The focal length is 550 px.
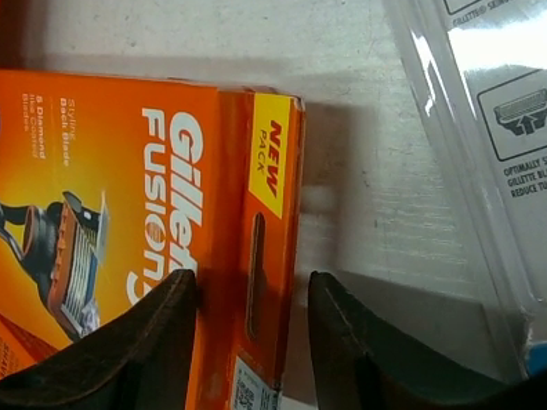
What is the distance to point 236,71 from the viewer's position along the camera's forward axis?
162 millimetres

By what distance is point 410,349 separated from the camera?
8.9cm

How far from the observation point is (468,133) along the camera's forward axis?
0.407ft

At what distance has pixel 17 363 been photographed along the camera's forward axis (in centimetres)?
21.5

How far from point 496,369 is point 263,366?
0.06m

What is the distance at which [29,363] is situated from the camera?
0.684 feet

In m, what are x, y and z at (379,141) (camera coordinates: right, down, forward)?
(0.027, -0.016, 0.138)

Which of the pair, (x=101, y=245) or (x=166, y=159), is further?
(x=101, y=245)

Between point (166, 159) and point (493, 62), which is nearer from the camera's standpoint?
point (493, 62)

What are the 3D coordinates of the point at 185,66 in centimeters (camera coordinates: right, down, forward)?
(-2.8, -4.4, 17.4)

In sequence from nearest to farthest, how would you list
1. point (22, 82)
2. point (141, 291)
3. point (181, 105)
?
1. point (181, 105)
2. point (141, 291)
3. point (22, 82)

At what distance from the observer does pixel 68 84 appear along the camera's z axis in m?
0.17

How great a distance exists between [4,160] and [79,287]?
0.06m

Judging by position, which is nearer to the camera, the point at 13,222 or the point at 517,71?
the point at 517,71

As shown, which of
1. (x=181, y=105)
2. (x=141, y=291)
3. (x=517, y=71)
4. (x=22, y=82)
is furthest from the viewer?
(x=22, y=82)

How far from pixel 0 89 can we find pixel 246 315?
0.417 feet

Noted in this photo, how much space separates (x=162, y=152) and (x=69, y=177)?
0.05m

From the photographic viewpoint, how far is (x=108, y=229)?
0.17 meters

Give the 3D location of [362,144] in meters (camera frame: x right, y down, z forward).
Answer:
(0.023, -0.016, 0.141)

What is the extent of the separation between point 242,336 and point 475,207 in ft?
0.22

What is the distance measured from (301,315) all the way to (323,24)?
3.21 inches

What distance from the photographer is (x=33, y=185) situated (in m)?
0.19

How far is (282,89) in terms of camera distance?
0.503 feet
